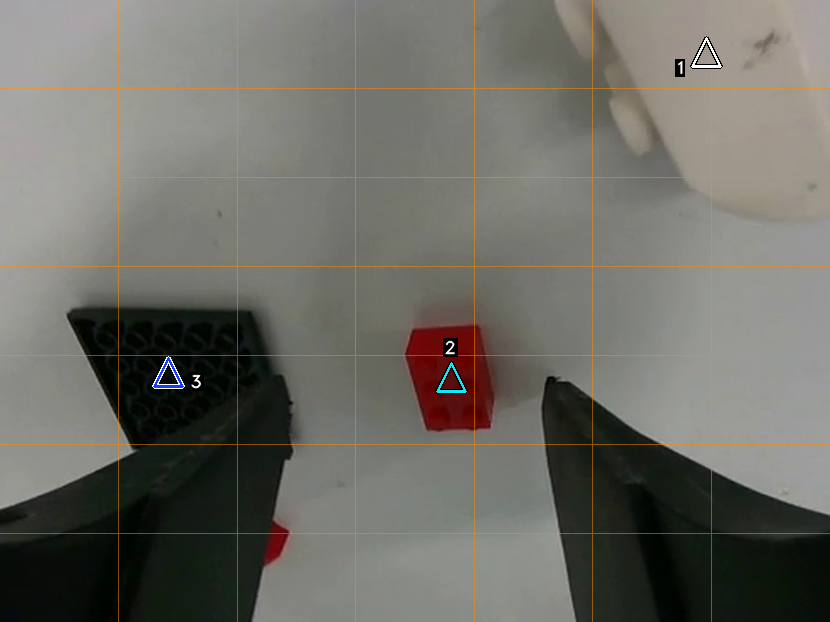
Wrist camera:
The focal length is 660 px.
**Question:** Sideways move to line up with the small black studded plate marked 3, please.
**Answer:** 63 millimeters left

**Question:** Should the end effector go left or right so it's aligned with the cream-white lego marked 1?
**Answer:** right

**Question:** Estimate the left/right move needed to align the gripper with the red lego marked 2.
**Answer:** 9 millimeters right

